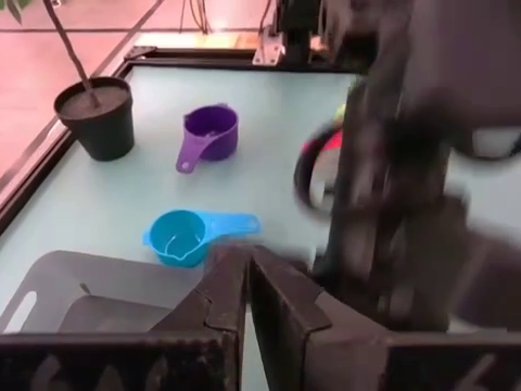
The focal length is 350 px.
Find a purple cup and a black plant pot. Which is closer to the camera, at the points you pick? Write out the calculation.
Purple cup: at (203, 125), depth ≈ 56.9 cm
Black plant pot: at (99, 125), depth ≈ 51.5 cm
Comparison: 51.5 < 56.9
Closer to the camera: black plant pot
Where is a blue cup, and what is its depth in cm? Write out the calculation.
Pixel: (183, 229)
Opposite edges: (201, 212), (201, 262)
Size in pixels = 262 − 212 = 50 px
Real size ≈ 6.0 cm
Distance from the camera = focal length × real size / size in pixels = 350 × 6.0 / 50 = 42.0 cm
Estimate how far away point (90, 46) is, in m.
2.98
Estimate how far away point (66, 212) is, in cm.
51.3
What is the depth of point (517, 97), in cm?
10.6
